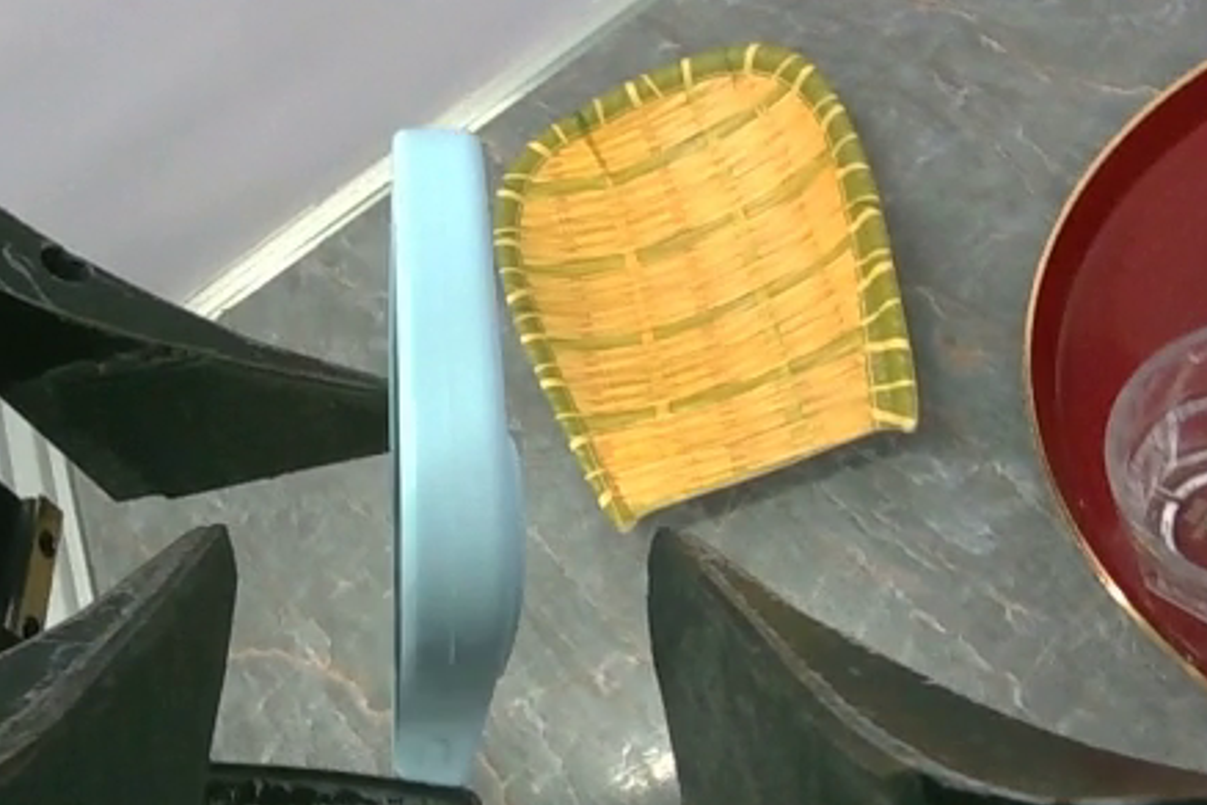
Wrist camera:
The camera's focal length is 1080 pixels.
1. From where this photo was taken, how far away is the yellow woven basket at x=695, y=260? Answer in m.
Roughly 0.499 m.
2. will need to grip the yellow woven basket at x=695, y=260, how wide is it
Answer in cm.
Roughly 16.0 cm.
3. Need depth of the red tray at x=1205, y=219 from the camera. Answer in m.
Roughly 0.408 m.
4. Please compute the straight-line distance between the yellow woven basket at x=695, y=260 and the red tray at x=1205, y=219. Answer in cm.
Roughly 19.8 cm.
